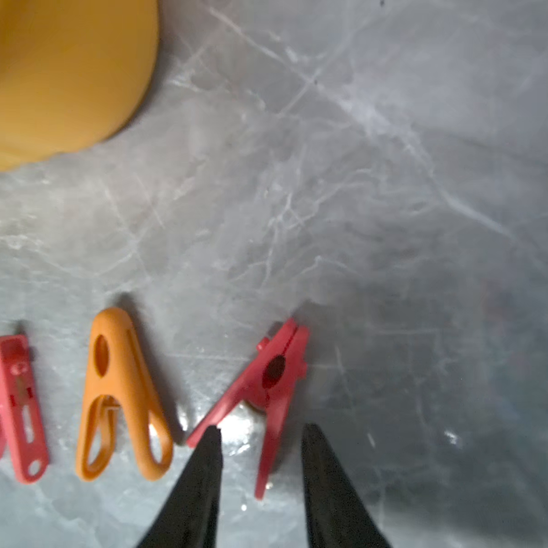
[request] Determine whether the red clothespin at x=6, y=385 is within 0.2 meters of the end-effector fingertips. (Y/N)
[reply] Y.
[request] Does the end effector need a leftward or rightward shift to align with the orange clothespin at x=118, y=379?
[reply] Going by the photo, left.
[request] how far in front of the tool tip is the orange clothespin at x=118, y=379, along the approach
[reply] I'd say 0.016 meters.
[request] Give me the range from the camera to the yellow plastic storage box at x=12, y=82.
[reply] It's 0.073 meters away.
